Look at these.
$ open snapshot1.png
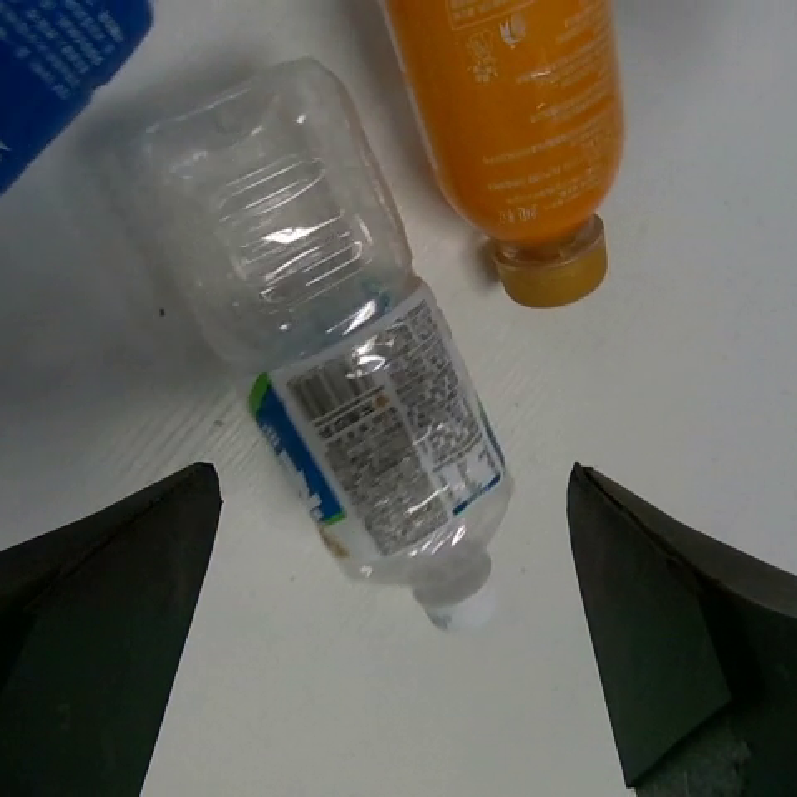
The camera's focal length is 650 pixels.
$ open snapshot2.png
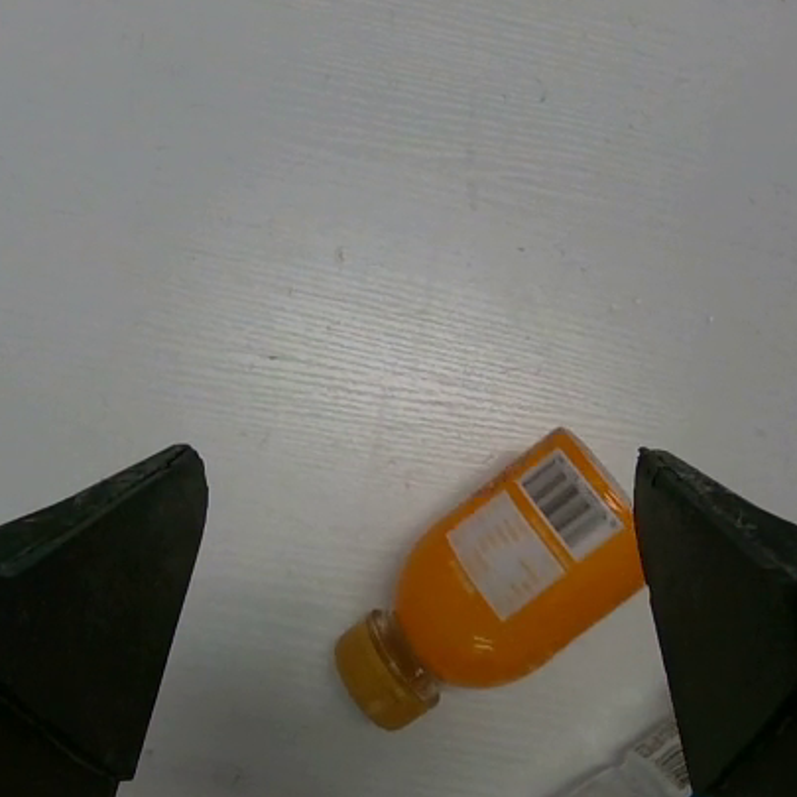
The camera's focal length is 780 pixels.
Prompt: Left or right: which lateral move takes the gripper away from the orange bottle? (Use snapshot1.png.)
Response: Left.

